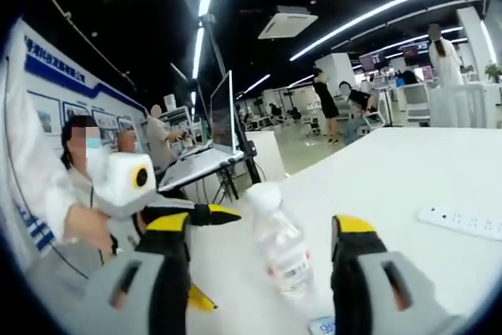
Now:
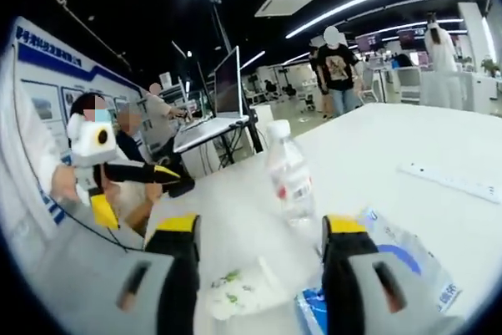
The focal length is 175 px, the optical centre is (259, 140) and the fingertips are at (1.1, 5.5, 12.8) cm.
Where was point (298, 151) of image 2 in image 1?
[290, 222]
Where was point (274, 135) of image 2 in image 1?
[260, 207]
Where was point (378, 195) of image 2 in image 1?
[394, 244]
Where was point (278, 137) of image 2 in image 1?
[264, 209]
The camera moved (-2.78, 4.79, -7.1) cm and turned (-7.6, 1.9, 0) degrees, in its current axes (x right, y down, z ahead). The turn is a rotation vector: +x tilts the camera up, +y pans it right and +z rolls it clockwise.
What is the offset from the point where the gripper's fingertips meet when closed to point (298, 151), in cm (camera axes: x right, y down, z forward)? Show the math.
Same point in image 1: (290, 222)
Lens distortion: too large to triangulate
Depth ≈ 23.9 cm
Right of the camera ≈ 5.5 cm
Down from the camera ≈ 1.5 cm
Offset = (right, down, depth) - fingertips = (5.5, 1.5, 23.9) - (1.1, 5.5, 12.8) = (4.4, -4.0, 11.1) cm
Would closing now pinch that exact spot? no
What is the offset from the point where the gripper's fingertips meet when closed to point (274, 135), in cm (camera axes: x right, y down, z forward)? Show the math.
Same point in image 1: (260, 207)
Lens distortion: small
Without the rotation = (260, 207) rotated by (7.6, -1.9, 0) degrees = (254, 182)
Shift in y = 182 - 135 = 47 px
Pixels from centre = 182 - 140 = 42 px
Depth = (focal length * move down - pixels from centre * move ahead) / shift = (175 * 4.79 - 42 * (-7.1)) / 47 = (838.25 - (-298.2)) / 47 = 1136.45 / 47 = 24.2 cm
Right of the camera = (x - centre x) * depth / focal length = (274 - 259) * 24.2 / 175 = 2.1 cm
Down from the camera = (y - centre y) * depth / focal length = (135 - 140) * 24.2 / 175 = -0.7 cm
Offset = (right, down, depth) - fingertips = (2.1, -0.7, 24.2) - (1.1, 5.5, 12.8) = (1.0, -6.2, 11.4) cm
Would closing now pinch that exact spot? no
